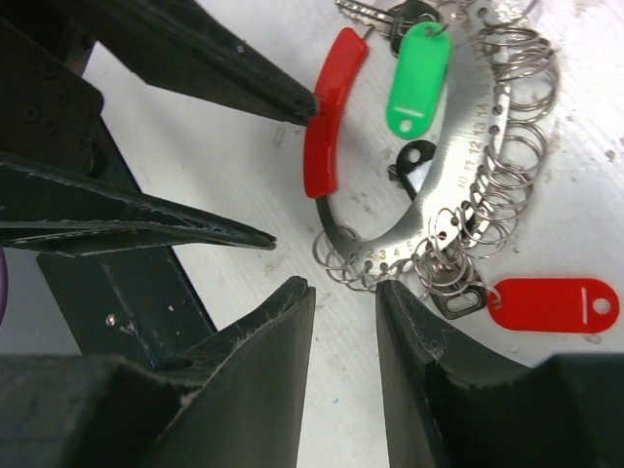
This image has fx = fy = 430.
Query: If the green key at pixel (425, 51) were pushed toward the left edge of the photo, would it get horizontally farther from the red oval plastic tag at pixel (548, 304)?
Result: yes
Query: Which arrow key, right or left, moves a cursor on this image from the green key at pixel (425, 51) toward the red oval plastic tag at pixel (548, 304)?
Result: right
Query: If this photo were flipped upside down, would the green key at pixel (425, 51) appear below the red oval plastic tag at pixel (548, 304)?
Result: yes
